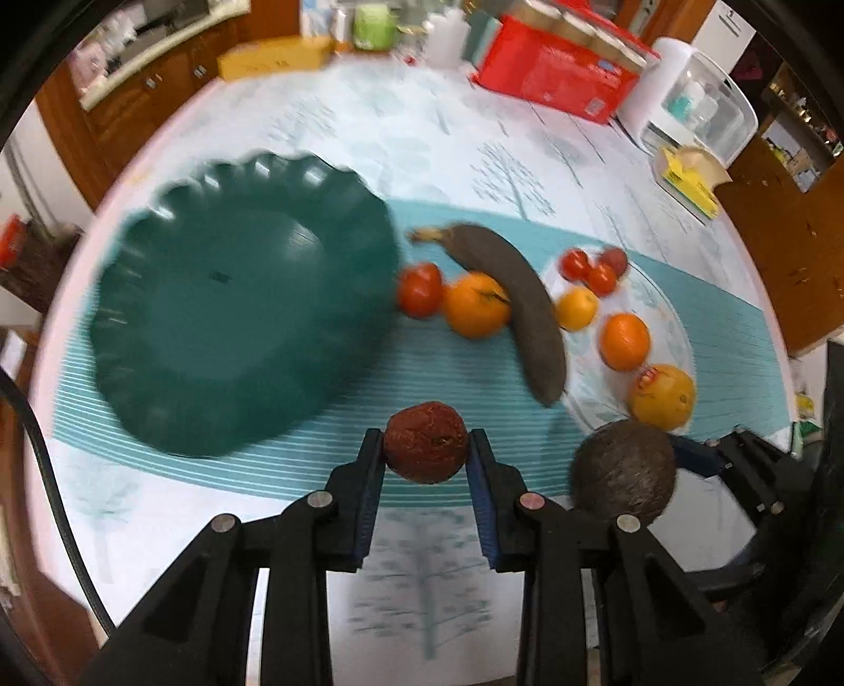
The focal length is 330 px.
To end up at the orange near x=476, y=306, does the dark avocado near x=622, y=467 have to move farther from the camera or closer to it?
Answer: farther
I'm curious, is the orange near x=476, y=306 wider than 87 mm?
Answer: Nope
The dark avocado near x=622, y=467 won't move. To reach it, does the dark green scalloped plate near x=247, y=298 go up or down in the image?
Answer: down
If the robot picked up the orange near x=476, y=306, which horizontal direction would it need to carry it to reach the dark avocado near x=622, y=467?
Answer: right
To bring the orange near x=476, y=306 to the dark green scalloped plate near x=247, y=298, is the motion to the right or to the left in the image?
Answer: left
